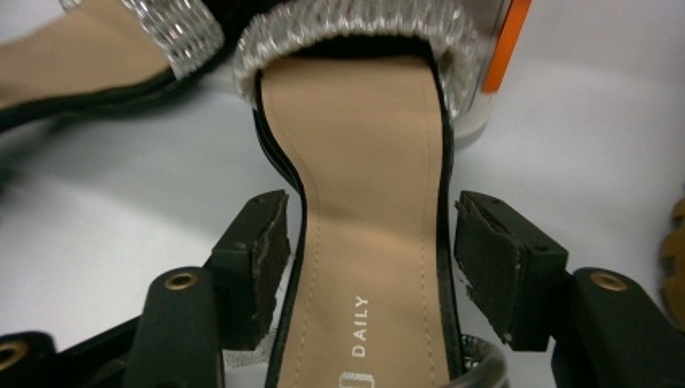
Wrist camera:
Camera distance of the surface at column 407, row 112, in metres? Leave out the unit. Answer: 0.134
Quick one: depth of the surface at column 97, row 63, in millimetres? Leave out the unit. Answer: 169
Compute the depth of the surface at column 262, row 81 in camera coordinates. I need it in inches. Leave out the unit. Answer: 5.9
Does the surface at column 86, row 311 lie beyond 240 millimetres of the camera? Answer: no
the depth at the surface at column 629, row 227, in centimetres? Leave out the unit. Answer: 14.4
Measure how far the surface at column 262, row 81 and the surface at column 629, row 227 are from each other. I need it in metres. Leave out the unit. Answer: 0.165
